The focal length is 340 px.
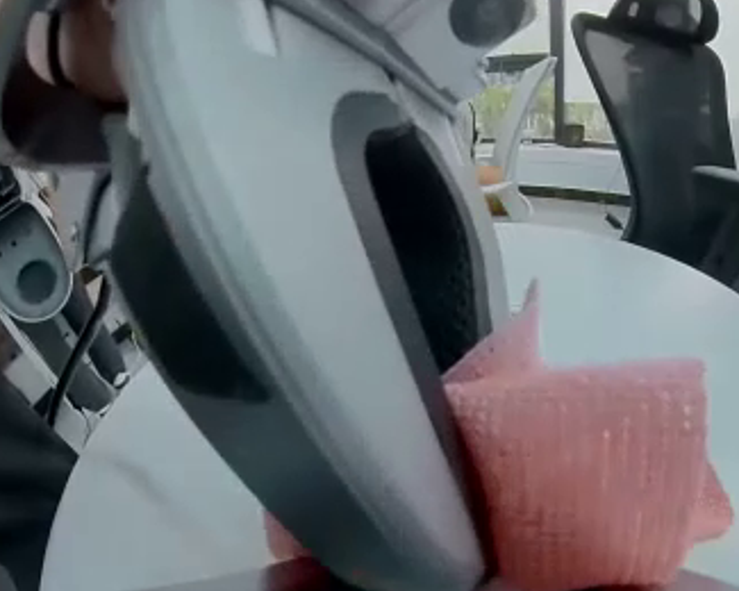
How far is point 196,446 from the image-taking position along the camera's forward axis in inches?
7.50

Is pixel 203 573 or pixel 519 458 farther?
pixel 203 573

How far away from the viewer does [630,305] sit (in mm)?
191

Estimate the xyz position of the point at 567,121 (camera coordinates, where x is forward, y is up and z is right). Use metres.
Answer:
(2.467, 1.515, 1.496)

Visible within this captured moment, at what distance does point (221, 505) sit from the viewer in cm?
15.0

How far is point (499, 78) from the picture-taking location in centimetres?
271.2

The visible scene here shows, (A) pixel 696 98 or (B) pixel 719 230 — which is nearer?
(B) pixel 719 230

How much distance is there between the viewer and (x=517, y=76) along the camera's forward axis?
2.603 metres

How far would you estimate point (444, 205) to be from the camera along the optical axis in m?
0.090

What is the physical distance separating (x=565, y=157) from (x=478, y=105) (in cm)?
99.9

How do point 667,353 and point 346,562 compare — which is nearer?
point 346,562

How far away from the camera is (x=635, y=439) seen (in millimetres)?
41

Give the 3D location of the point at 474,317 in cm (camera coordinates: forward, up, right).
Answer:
(8.5, -0.5, 2.6)

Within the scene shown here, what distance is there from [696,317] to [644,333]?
0.049 metres

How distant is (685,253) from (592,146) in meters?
2.396

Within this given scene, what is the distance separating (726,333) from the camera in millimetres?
142

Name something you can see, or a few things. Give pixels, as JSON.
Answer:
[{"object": "cloth", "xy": [599, 471]}]

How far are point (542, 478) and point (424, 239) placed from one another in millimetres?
66
